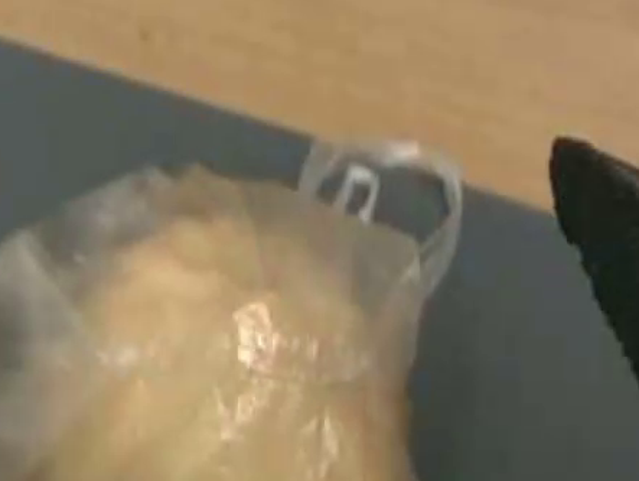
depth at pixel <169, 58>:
0.262 meters
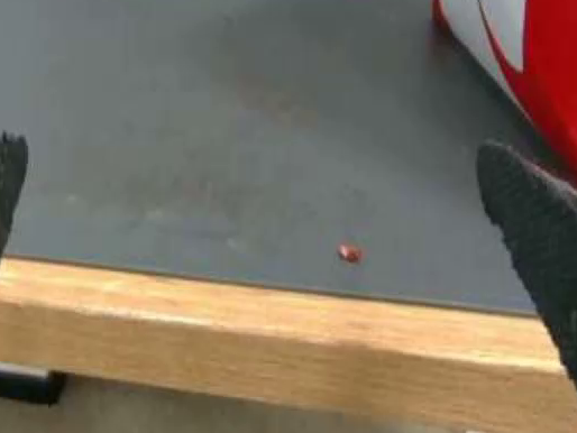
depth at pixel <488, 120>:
0.319 meters
